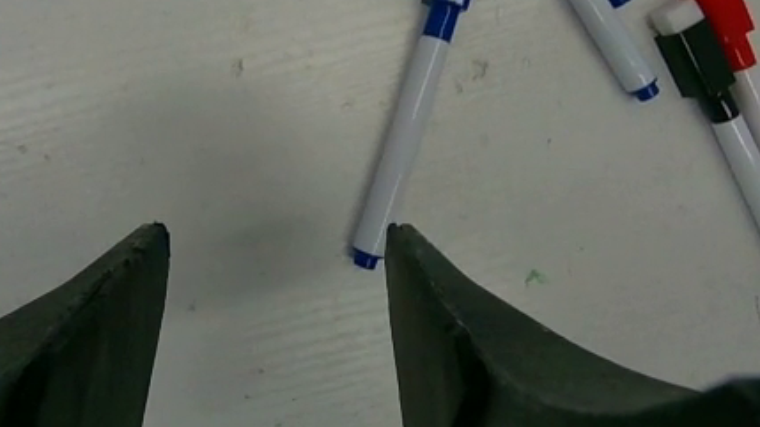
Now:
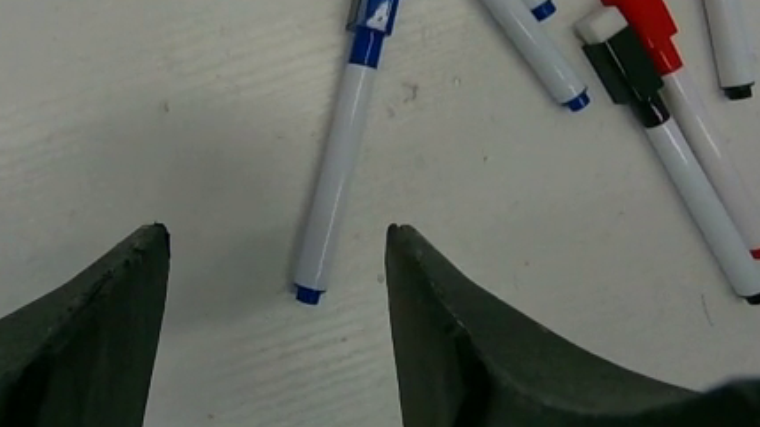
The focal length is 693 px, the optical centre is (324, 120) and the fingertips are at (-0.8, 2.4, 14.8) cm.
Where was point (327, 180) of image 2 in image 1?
[392, 150]
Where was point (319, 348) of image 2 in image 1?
[372, 313]
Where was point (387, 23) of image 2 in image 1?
out of view
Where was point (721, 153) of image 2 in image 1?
out of view
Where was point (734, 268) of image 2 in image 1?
out of view
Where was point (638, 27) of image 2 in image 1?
[714, 21]
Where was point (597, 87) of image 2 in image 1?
[667, 79]
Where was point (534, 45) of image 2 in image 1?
[607, 31]
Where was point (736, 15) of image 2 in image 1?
out of view
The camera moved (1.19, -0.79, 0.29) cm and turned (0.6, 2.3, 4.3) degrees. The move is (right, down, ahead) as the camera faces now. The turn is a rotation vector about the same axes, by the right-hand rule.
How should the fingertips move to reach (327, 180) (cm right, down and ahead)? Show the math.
In image 1: (392, 150)
Lens distortion: small
Corrected for the turn = (392, 150) rotated by (-0.6, -2.3, -4.3) degrees = (366, 153)
Disparity in x = 366 − 327 = 39 px
Pixels from centre = 366 − 324 = 42 px
Depth = (focal length × move right − pixels from centre × move ahead) / disparity = (693 × 1.19 − 42 × 0.29) / 39 = (824.67 − 12.18) / 39 = 812.49 / 39 = 20.8 cm
Right of the camera = (x − centre x) × depth / focal length = (327 − 324) × 20.8 / 693 = 0.1 cm
Down from the camera = (y − centre y) × depth / focal length = (180 − 120) × 20.8 / 693 = 1.8 cm
From the fingertips = (right, down, depth) − fingertips = (0.1, 1.8, 20.8) − (-0.8, 2.4, 14.8) = (0.9, -0.6, 6.0) cm
Is that point where the fingertips would close? no
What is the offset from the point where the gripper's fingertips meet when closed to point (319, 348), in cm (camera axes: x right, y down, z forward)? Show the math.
In image 1: (372, 313)
Lens distortion: small
Corrected for the turn = (372, 313) rotated by (-0.6, -2.3, -4.3) degrees = (359, 317)
Disparity in x = 359 − 319 = 40 px
Pixels from centre = 359 − 324 = 35 px
Depth = (focal length × move right − pixels from centre × move ahead) / disparity = (693 × 1.19 − 35 × 0.29) / 40 = (824.67 − 10.15) / 40 = 814.52 / 40 = 20.4 cm
Right of the camera = (x − centre x) × depth / focal length = (319 − 324) × 20.4 / 693 = -0.1 cm
Down from the camera = (y − centre y) × depth / focal length = (348 − 120) × 20.4 / 693 = 6.7 cm
From the fingertips = (right, down, depth) − fingertips = (-0.1, 6.7, 20.4) − (-0.8, 2.4, 14.8) = (0.7, 4.3, 5.6) cm
Is that point where the fingertips would close? no
